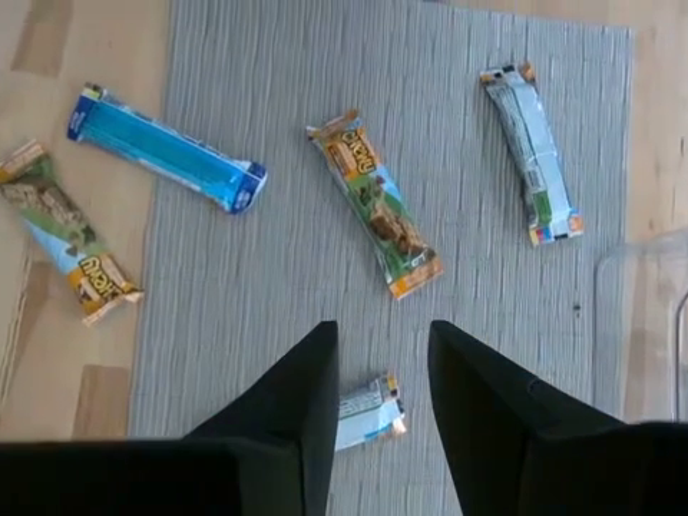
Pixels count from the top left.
gap between jaw tips and the silver bar at x=366, y=410?
Options: 229 mm | 122 mm | 431 mm | 65 mm
-> 229 mm
The tan bar at x=376, y=205 — how far ahead of the fingertips along the approach axis?
Options: 102 mm | 224 mm
-> 224 mm
does the gripper's pointing line pass within 50 mm of the tan bar at x=376, y=205
Options: Yes | No
-> Yes
